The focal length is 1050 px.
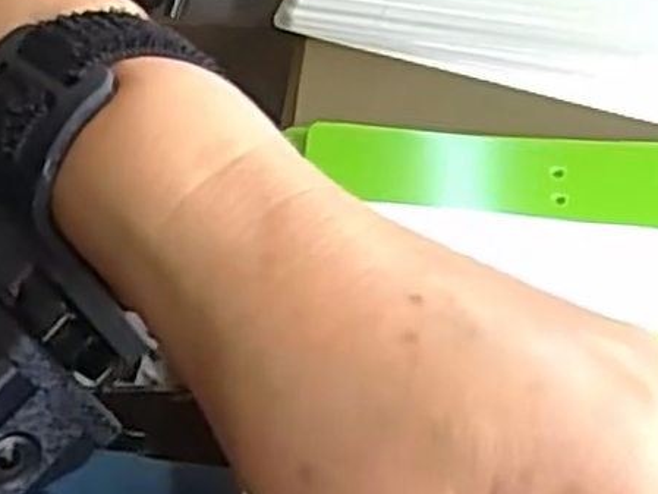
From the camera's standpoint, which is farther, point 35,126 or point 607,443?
point 35,126

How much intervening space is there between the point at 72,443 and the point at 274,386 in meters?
0.06

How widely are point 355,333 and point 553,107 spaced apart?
251mm

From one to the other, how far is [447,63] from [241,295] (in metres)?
0.25

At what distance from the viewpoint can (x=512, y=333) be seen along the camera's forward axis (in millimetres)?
162

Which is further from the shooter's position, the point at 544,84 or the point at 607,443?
the point at 544,84

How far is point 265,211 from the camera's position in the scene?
17.5 centimetres

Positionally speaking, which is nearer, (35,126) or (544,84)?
(35,126)

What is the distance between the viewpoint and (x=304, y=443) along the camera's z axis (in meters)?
0.16

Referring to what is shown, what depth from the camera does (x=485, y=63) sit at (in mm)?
390

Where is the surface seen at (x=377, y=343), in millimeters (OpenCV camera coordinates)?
(7, 14, 159)

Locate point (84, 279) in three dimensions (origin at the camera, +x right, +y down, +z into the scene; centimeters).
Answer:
(-4.9, 0.6, 20.9)

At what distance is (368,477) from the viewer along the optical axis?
0.521ft

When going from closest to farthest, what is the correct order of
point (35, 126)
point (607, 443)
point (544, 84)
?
point (607, 443) < point (35, 126) < point (544, 84)

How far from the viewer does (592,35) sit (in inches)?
14.72

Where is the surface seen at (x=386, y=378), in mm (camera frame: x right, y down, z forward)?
(8, 19, 157)

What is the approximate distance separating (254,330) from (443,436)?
0.107 ft

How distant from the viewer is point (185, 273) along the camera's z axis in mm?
171

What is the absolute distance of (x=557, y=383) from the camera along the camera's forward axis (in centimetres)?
15.9

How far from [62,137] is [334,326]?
0.07m

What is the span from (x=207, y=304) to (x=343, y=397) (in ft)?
0.09

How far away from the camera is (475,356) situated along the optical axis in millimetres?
159

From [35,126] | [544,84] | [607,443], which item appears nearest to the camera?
[607,443]
